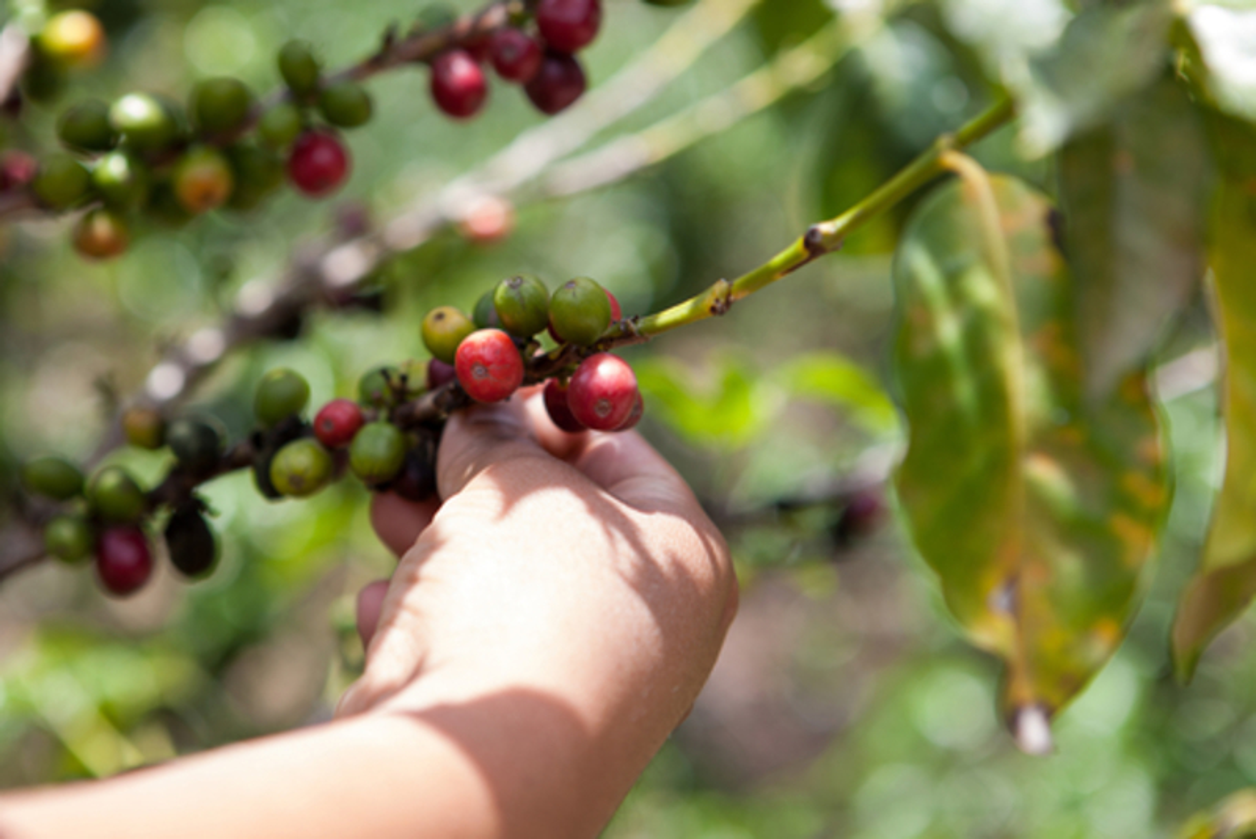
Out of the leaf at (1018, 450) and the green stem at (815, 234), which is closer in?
The green stem.
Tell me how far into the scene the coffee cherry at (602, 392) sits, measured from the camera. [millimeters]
229 mm.
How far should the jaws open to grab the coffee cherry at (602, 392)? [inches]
0.6 in.
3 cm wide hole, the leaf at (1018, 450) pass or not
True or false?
False.
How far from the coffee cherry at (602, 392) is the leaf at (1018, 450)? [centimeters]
9.1 cm.
